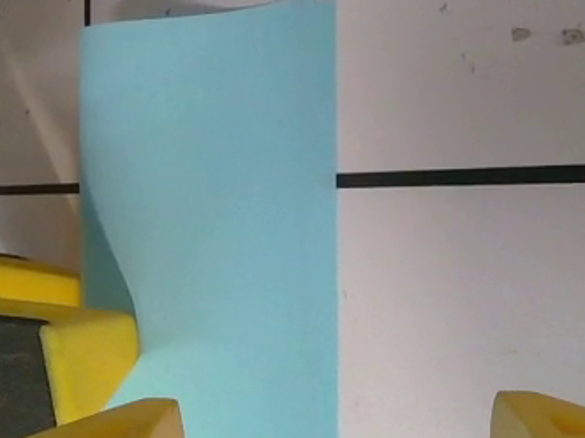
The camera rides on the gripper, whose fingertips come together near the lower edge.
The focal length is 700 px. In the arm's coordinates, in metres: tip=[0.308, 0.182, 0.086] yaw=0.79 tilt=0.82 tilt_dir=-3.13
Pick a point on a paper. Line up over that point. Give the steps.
Paper: pixel (222, 206)
Going straight down, the gripper lands at: (541, 349)
Gap right in the picture ≈ -0.097 m
Gap up in the picture ≈ 0.035 m
Picture right, in the arm's axes = (cos(yaw), sin(yaw)) = (cos(0.79), sin(0.79)) = (0.704, 0.710)
Picture up, in the arm's axes = (-sin(yaw), cos(yaw)) = (-0.710, 0.704)
Move = gap right × picture right + gap up × picture up = -0.097 × (0.704, 0.710) + 0.035 × (-0.710, 0.704) = (-0.093, -0.044) m
New position = tip + move = (0.308, 0.182) + (-0.093, -0.044) = (0.215, 0.138) m
Distance to move = √((-0.093)² + (-0.044)²) = 0.103 m
Lined up before the move (within 0.02 m)? 0.103 ≥ 0.02, so no
